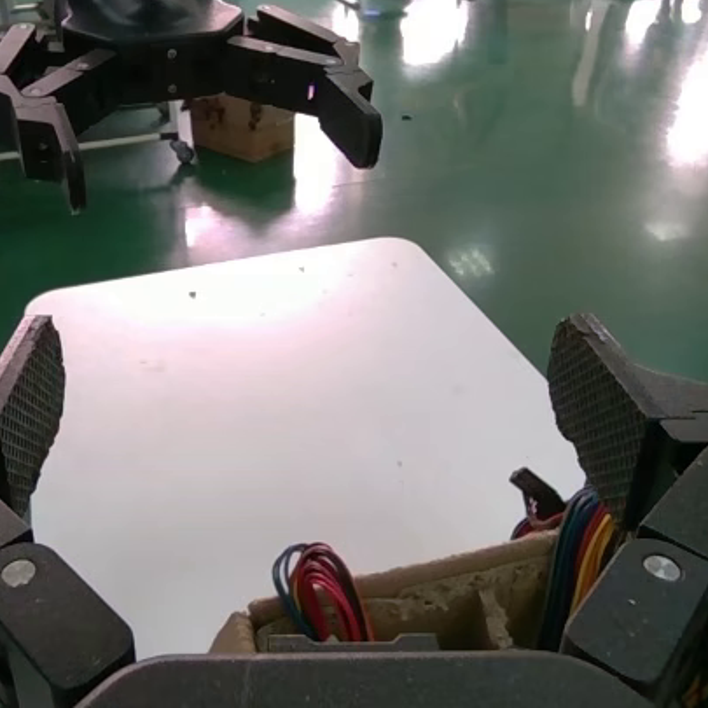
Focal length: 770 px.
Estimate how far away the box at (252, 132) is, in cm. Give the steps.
Physical size ≈ 40.8 cm
Edge pixels: (191, 117), (293, 142)
Apparent size = sqrt((293 - 191)^2 + (142 - 117)^2) = 105 px
Distance = focal length * physical size / apparent size = 770 * 40.8 / 105 = 299.2 cm
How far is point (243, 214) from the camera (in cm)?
255.4
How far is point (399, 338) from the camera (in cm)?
89.4
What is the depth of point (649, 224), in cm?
242.8
